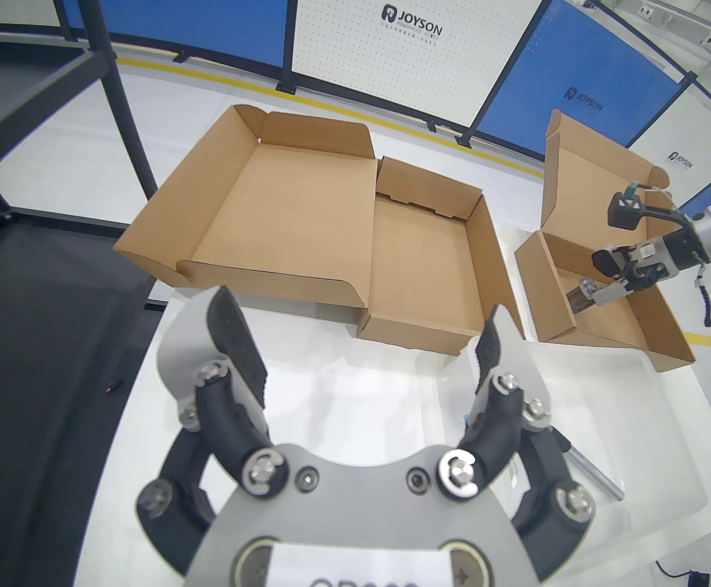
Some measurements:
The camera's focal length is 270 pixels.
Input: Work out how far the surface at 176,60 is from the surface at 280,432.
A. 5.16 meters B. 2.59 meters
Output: B
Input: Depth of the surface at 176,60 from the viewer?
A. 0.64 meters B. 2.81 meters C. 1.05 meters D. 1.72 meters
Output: D
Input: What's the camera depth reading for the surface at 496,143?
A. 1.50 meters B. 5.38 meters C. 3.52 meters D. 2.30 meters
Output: D
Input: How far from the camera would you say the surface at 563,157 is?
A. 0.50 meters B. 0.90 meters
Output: A
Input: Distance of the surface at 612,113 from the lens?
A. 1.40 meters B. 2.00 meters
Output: B
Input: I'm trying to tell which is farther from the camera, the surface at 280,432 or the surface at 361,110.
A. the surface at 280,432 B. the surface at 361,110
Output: B
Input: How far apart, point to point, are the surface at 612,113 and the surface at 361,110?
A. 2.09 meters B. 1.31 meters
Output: A
